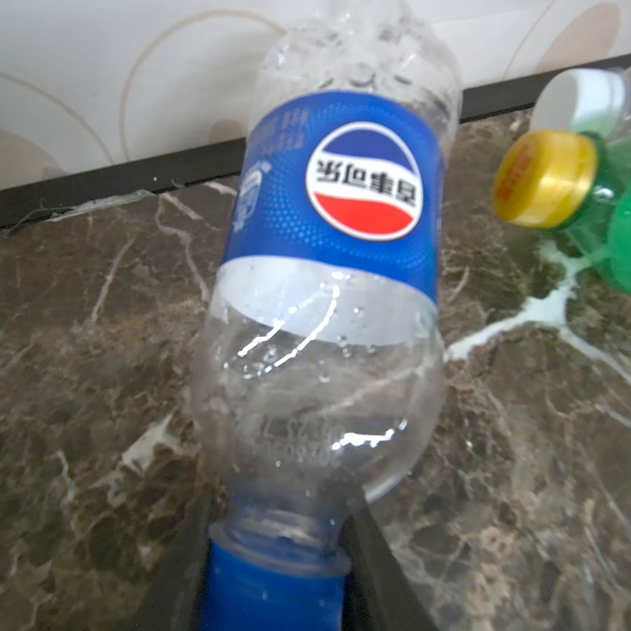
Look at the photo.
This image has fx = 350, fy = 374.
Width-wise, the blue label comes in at 51 mm.
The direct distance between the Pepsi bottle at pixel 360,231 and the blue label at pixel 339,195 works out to 9 mm.
